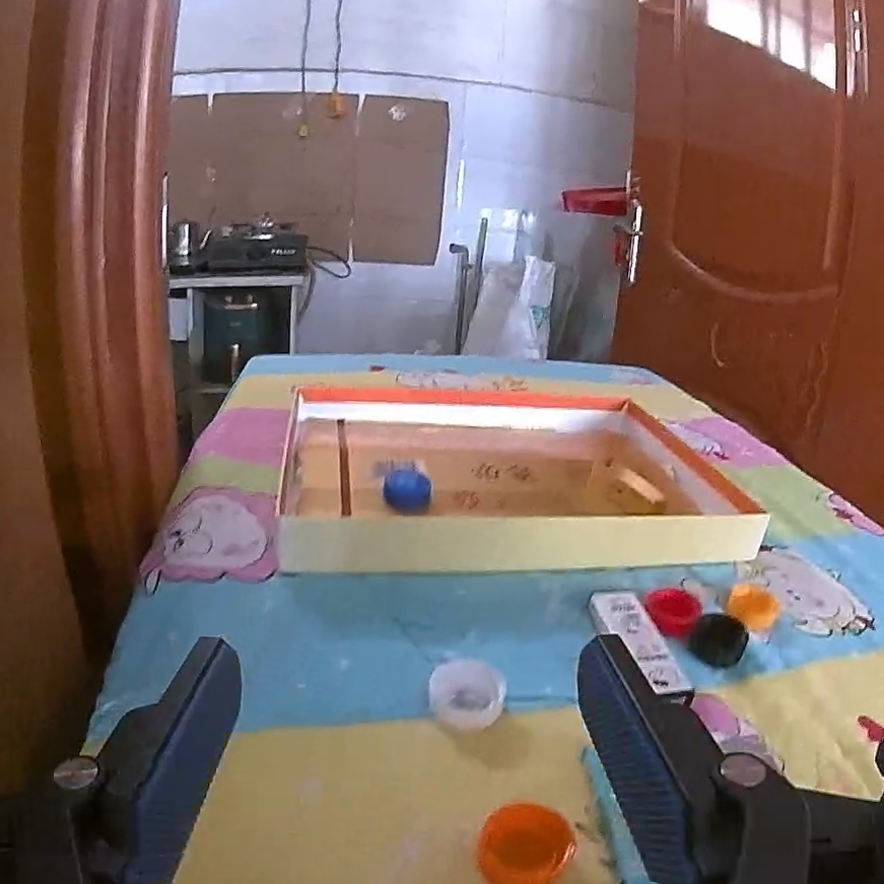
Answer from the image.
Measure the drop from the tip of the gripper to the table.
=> 9.4 cm
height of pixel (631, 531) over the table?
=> 2.3 cm
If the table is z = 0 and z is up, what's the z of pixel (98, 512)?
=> 1.6 cm
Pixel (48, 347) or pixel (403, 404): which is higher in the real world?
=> pixel (48, 347)
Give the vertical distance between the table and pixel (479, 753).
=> 0.0 cm
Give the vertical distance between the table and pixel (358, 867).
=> 0.0 cm
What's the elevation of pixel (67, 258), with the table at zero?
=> 15.7 cm
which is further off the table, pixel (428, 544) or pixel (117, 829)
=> pixel (117, 829)
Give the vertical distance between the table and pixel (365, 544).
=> 1.7 cm
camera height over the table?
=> 18.1 cm
